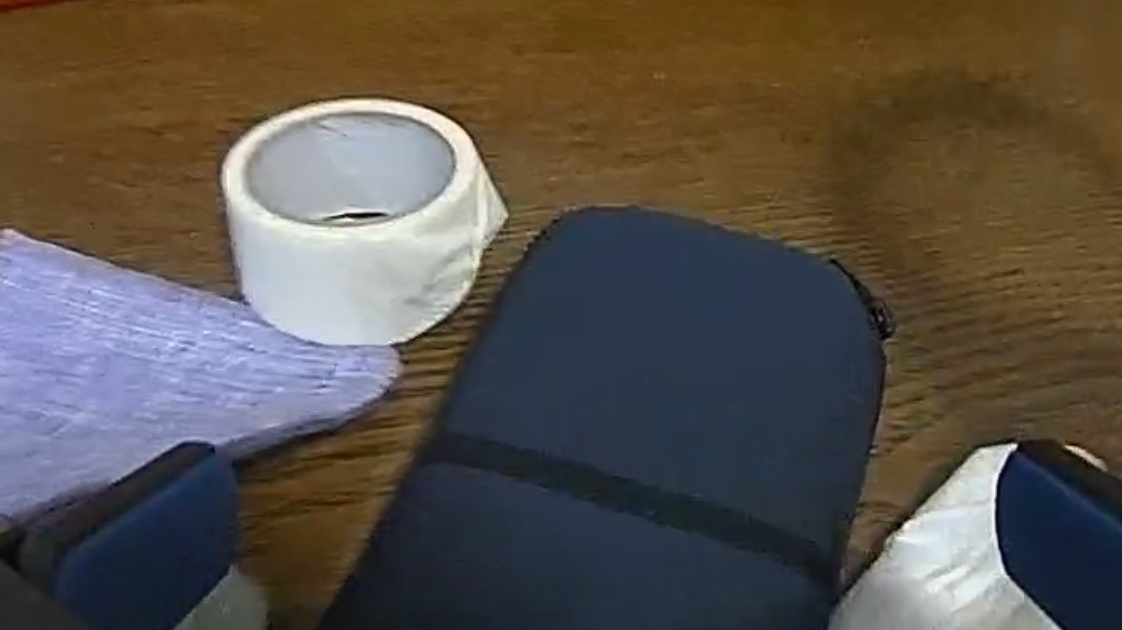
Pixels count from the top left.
1. What's the depth of the white tape roll seen at (390, 271) in this frame?
21.4 centimeters
2. I'd like to know the distance between the white tape roll seen at (390, 271) and the purple cloth seen at (61, 372).
7.0 centimeters
3. Determine the physical width of the white tape roll seen at (390, 271).
5.3 centimeters
